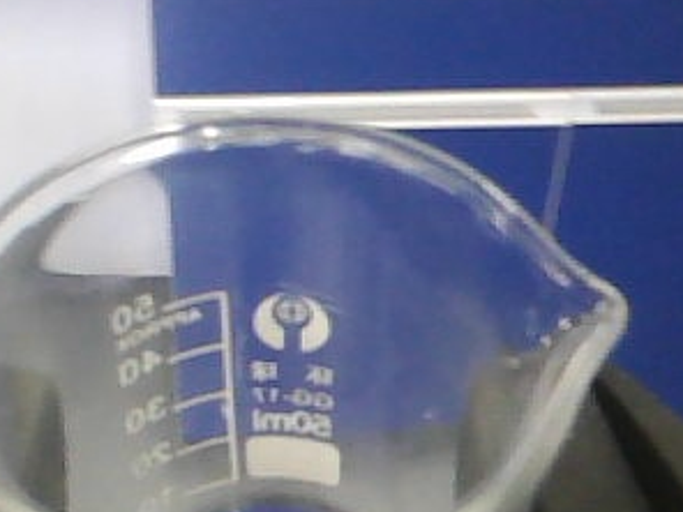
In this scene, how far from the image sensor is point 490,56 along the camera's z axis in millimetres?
1024

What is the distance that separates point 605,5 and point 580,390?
3.135ft

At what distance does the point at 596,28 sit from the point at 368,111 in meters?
0.215

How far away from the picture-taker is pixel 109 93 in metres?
1.400

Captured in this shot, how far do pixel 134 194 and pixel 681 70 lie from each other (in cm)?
101.7

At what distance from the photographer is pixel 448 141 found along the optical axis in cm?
107.1

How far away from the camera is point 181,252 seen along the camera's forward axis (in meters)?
0.123

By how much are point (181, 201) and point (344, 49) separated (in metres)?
0.897

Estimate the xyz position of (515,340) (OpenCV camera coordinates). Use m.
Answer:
(0.017, 0.008, 0.116)

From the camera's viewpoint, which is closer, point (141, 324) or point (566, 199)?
point (141, 324)

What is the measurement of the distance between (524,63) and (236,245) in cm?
94.2

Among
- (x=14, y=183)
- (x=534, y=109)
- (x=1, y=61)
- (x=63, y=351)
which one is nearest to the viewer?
(x=63, y=351)

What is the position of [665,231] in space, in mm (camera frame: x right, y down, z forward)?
(326, -26, 1182)

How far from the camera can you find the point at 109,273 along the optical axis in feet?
0.388

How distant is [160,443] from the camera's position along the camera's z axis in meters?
0.130

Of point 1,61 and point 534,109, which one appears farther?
point 1,61

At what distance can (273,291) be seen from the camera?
0.128m

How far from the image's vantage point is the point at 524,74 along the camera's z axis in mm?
1043

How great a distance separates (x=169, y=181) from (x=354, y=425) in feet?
0.119

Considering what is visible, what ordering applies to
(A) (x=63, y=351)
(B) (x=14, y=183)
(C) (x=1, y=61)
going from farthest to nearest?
(B) (x=14, y=183), (C) (x=1, y=61), (A) (x=63, y=351)

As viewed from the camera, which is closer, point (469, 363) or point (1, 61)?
point (469, 363)

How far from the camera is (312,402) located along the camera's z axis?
0.439 feet

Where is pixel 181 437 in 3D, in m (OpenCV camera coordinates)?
(-0.018, 0.021, 0.132)
